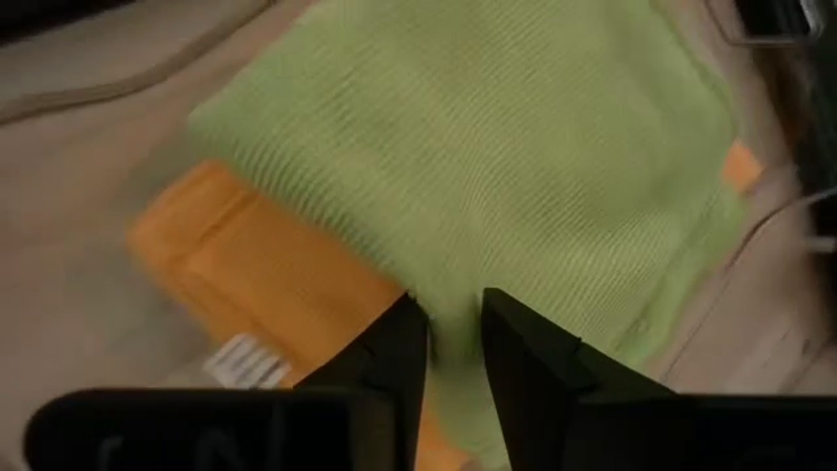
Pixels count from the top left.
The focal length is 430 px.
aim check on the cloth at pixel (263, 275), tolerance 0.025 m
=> nope
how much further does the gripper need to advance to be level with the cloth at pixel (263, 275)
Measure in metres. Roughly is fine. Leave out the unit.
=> 0.02
